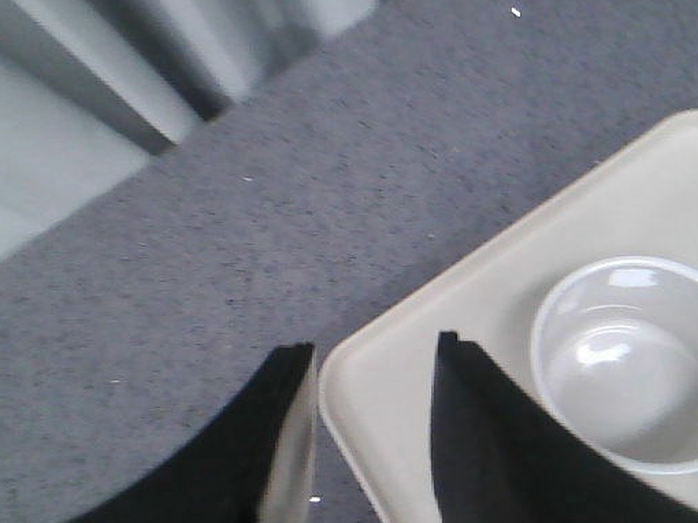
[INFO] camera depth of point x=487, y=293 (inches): 15.6
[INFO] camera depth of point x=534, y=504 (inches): 2.8
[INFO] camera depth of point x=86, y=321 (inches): 18.3
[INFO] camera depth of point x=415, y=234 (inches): 16.7
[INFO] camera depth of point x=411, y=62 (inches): 18.6
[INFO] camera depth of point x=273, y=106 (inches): 19.3
